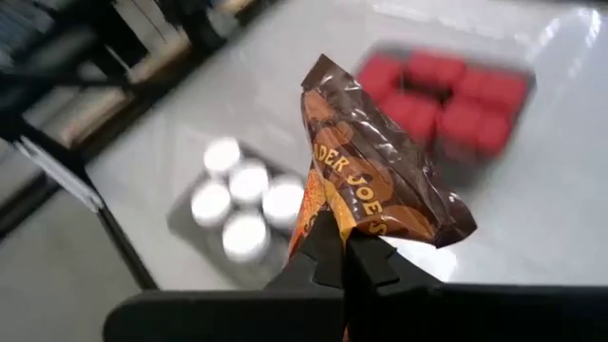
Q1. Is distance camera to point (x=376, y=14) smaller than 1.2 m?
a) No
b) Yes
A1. b

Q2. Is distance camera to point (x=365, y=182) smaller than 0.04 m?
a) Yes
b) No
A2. b

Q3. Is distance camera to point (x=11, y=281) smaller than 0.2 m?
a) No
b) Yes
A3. a

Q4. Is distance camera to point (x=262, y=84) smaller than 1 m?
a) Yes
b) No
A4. a

